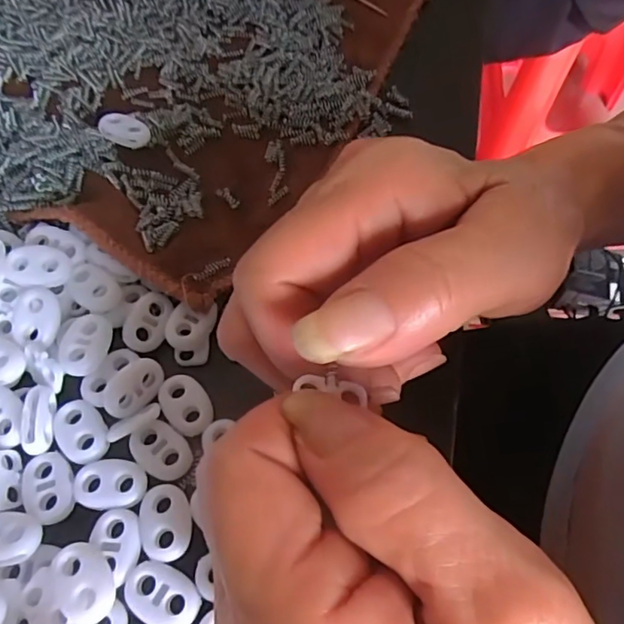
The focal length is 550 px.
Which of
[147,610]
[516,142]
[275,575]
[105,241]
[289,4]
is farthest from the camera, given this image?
[516,142]

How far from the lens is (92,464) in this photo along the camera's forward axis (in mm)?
176

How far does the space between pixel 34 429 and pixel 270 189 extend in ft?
0.423

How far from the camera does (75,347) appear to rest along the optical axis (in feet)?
0.620

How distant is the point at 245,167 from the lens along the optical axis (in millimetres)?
240

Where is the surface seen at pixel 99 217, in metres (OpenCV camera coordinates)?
(-0.082, -0.037, 0.213)

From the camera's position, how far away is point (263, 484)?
0.106m

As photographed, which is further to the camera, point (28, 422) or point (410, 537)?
point (28, 422)

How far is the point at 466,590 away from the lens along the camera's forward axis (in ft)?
0.300

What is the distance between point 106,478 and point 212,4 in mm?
248

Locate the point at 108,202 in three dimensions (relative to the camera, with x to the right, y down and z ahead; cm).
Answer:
(-8.2, -4.4, 22.4)

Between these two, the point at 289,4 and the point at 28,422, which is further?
the point at 289,4

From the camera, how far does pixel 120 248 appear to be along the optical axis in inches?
8.06

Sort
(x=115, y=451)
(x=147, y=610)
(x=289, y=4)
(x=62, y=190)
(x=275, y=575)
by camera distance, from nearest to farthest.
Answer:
1. (x=275, y=575)
2. (x=147, y=610)
3. (x=115, y=451)
4. (x=62, y=190)
5. (x=289, y=4)

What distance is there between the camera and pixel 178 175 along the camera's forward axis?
0.784 feet

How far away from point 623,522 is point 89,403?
23.9cm

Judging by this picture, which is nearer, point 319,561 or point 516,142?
point 319,561

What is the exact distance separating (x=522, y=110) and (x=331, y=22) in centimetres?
83.8

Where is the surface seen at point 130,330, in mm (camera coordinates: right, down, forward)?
(-65, 6, 197)

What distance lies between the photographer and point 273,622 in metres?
0.093

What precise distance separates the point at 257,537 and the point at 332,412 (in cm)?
3.1

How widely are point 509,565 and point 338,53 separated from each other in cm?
25.5

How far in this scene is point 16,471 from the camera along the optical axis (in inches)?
6.94
